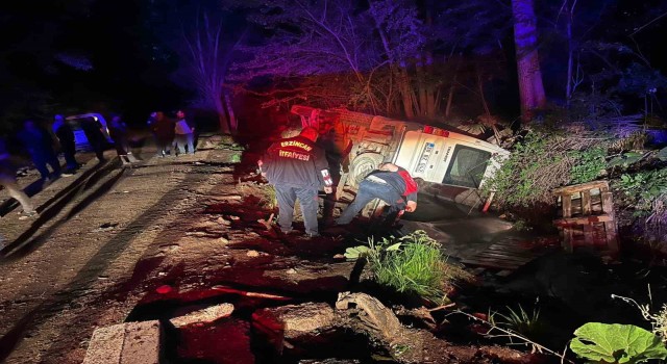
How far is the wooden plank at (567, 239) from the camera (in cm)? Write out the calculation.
Opposite edges: (567, 227), (567, 251)
Actual size: about 38.2 cm
Size in the image = 251 - 227 = 24 px
Focal length: about 380 px
Distance from the camera = focal length * actual size / size in the image = 380 * 38.2 / 24 = 604.8 cm
